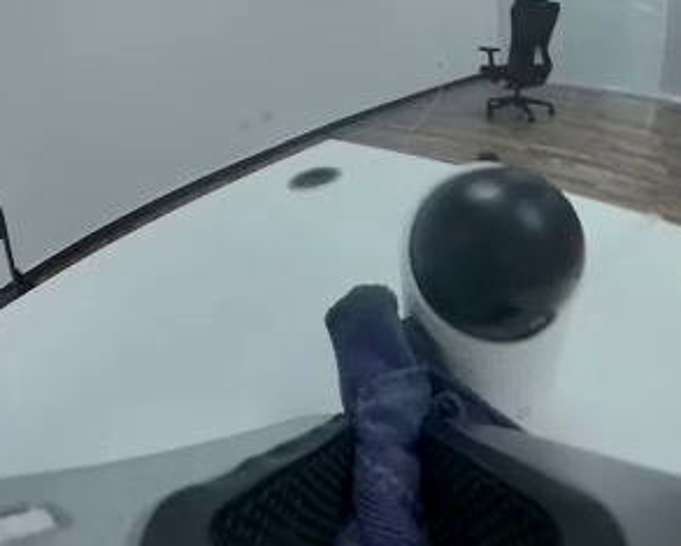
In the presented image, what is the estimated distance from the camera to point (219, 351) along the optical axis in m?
0.213

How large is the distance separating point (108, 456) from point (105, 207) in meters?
2.704

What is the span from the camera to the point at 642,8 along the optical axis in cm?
235.1

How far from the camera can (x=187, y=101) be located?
2.352 meters

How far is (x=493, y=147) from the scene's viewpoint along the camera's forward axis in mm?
2225

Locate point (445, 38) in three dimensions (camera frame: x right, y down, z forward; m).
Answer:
(1.170, -2.760, 3.504)

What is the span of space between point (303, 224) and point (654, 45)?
4678 millimetres

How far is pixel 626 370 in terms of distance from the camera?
140 millimetres

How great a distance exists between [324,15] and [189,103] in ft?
4.606

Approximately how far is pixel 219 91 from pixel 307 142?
885 mm

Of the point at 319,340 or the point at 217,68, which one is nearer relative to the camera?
the point at 319,340

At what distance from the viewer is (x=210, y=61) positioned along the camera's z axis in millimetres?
2317

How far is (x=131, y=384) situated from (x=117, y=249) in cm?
21.0

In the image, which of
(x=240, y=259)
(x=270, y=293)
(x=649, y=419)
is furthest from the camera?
(x=240, y=259)

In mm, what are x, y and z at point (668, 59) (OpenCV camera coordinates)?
(3467, -2303, 2430)

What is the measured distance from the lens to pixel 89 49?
5.978ft

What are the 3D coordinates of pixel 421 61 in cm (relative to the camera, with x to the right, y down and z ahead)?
(86.1, -235.6, 345.1)

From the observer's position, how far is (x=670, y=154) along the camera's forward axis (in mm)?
1731

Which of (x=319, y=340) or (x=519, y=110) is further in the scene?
(x=519, y=110)

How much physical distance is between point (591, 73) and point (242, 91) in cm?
392.7

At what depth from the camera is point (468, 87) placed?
3.874 metres

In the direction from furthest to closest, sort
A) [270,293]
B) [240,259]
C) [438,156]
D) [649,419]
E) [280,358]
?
[438,156], [240,259], [270,293], [280,358], [649,419]

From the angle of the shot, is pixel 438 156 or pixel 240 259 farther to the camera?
pixel 438 156
